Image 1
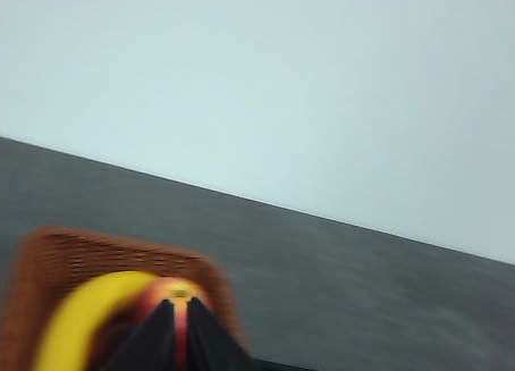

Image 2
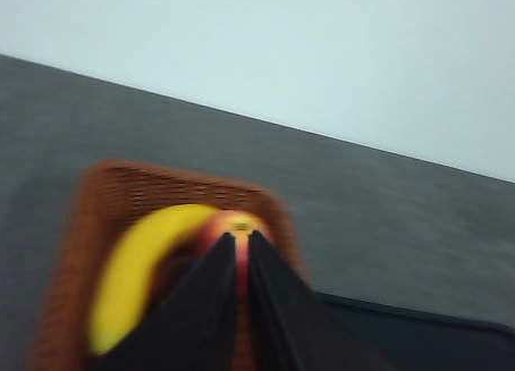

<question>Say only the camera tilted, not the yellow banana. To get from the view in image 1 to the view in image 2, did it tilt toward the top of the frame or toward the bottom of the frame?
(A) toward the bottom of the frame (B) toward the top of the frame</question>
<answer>(A)</answer>
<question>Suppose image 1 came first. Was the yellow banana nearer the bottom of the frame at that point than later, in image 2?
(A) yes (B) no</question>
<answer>(A)</answer>
